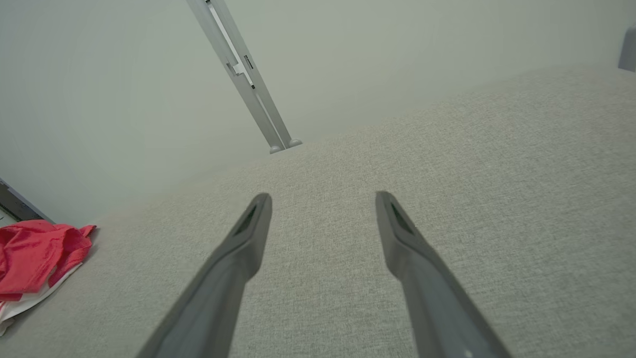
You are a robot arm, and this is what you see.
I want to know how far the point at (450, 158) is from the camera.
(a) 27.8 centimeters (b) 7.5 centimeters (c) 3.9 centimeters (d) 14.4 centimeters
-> (a) 27.8 centimeters
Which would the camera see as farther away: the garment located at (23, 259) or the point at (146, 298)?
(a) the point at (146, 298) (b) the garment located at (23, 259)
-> (b) the garment located at (23, 259)
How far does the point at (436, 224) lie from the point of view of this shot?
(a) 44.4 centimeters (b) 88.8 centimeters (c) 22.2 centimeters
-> (c) 22.2 centimeters
